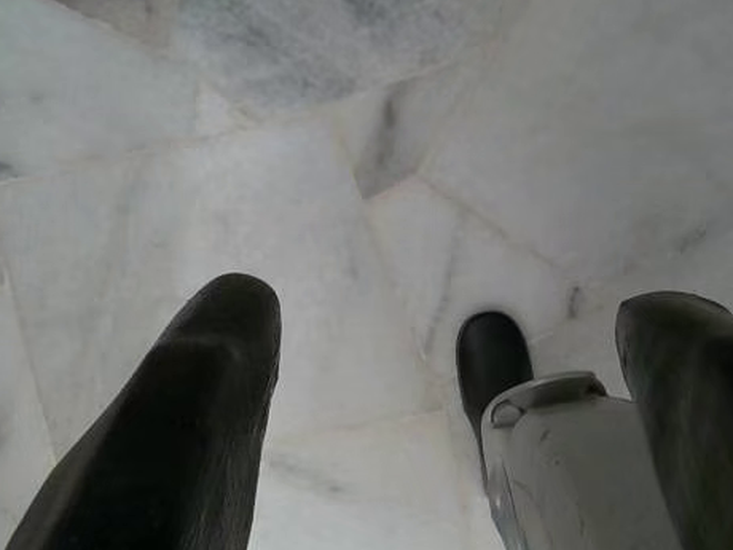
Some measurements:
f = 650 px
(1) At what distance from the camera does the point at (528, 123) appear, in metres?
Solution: Looks like 0.614 metres.
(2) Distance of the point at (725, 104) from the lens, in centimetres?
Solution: 59.5 centimetres from the camera.
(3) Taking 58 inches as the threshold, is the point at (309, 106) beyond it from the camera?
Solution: Nope
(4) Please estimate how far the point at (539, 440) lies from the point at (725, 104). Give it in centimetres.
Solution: They're about 49.4 centimetres apart.
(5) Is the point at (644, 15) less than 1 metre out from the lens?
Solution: Yep
